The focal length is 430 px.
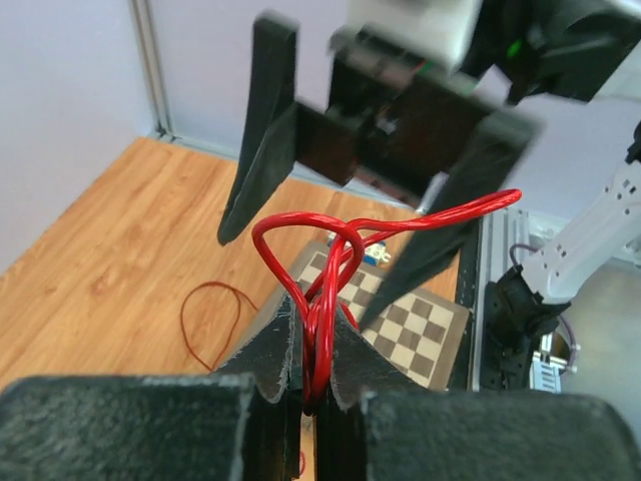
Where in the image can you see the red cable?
(318, 307)

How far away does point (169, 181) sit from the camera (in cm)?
85.0

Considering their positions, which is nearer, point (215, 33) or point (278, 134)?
point (278, 134)

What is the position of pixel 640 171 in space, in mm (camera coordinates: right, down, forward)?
(335, -72, 455)

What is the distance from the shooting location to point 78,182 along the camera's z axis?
78.6 cm

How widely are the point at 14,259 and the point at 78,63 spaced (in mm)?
338

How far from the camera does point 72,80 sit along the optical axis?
0.71 metres

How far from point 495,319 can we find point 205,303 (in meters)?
0.46

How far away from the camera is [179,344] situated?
63.1 cm

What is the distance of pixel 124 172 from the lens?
2.799 feet

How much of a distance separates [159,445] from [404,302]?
0.68 m

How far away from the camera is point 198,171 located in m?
0.88

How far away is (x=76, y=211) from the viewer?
77.1cm

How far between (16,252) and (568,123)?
0.94 m

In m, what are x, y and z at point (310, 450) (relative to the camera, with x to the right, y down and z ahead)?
(-0.002, 0.040, 0.082)

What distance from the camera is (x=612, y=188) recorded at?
1.588 ft

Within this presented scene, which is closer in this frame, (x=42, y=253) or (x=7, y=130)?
(x=7, y=130)

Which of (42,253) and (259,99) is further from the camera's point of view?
(42,253)
